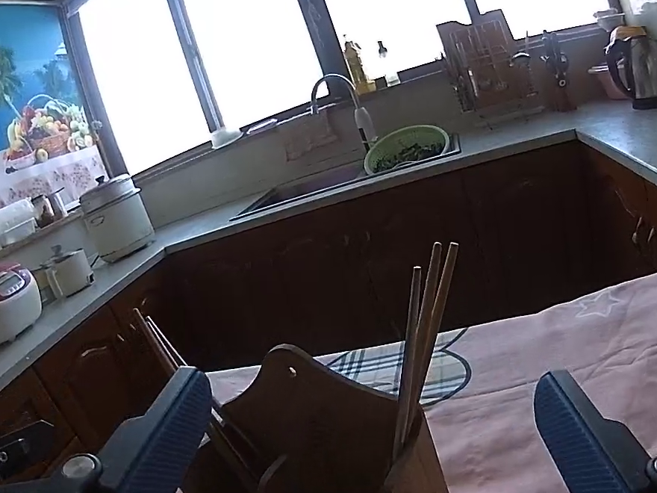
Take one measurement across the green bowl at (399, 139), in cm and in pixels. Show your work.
Actual size: about 31.1 cm
Edges: (364, 159), (447, 133)
Size in pixels = sqrt((447 - 364)^2 + (159 - 133)^2) = 87 px
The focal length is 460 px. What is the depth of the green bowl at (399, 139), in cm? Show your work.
Distance = focal length * actual size / size in pixels = 460 * 31.1 / 87 = 164.4 cm
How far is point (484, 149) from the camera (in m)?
1.278
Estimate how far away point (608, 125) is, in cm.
107.8
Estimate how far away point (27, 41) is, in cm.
156.0
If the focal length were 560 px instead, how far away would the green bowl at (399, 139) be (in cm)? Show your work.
Distance = focal length * actual size / size in pixels = 560 * 31.1 / 87 = 200.2 cm
